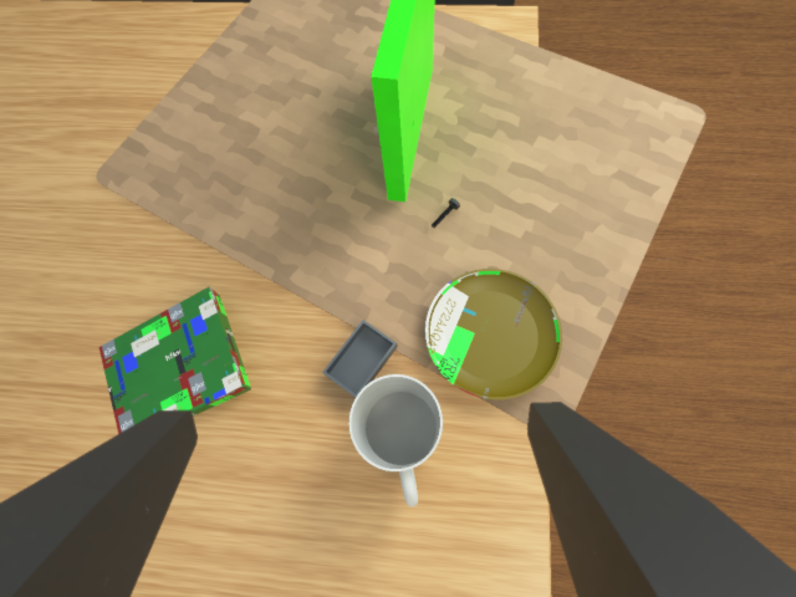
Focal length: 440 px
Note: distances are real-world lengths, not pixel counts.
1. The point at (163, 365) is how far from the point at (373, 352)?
22 cm
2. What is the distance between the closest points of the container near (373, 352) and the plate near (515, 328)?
3 cm
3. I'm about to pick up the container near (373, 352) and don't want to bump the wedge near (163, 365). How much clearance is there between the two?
8 cm
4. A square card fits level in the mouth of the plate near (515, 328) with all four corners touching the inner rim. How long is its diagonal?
13 cm
